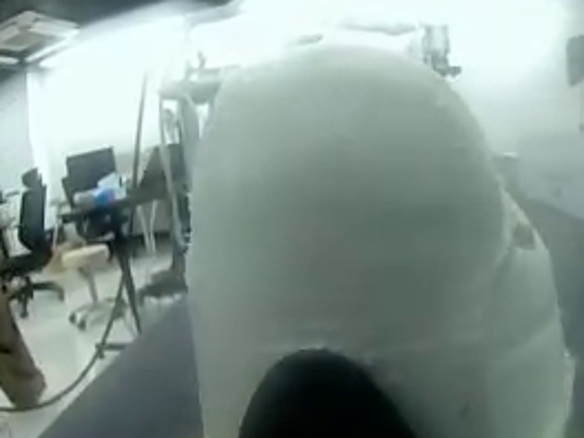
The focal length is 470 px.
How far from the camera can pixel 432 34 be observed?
1.629 metres

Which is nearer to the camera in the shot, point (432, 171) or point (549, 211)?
point (432, 171)

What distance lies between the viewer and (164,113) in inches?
83.90

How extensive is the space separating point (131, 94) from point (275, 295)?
4.959 m

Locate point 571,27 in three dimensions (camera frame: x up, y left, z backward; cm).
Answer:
(216.3, -276.4, -400.7)

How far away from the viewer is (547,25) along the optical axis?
4.050 m

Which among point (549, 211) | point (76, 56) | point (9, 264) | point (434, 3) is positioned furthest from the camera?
point (76, 56)

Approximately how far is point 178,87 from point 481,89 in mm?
3383

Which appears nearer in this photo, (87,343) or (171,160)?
(171,160)

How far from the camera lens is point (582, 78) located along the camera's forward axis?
4.040 meters

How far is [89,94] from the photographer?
15.109 ft

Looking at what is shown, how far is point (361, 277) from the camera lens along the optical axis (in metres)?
0.071

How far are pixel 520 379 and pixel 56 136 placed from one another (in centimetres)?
547.8

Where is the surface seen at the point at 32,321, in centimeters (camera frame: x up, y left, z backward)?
(-66.3, 200.6, -309.0)

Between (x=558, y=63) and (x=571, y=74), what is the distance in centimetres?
18.1

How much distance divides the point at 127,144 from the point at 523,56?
13.427 feet

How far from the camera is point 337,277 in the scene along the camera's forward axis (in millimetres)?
73

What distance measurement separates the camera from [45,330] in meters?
2.843

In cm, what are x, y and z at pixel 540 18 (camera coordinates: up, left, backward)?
(219.6, -240.5, -405.0)

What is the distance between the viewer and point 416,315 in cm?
6.8

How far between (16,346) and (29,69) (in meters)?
4.119

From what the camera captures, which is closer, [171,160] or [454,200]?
[454,200]

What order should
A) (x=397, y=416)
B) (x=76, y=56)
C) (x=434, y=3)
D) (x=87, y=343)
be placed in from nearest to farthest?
(x=397, y=416) < (x=87, y=343) < (x=434, y=3) < (x=76, y=56)
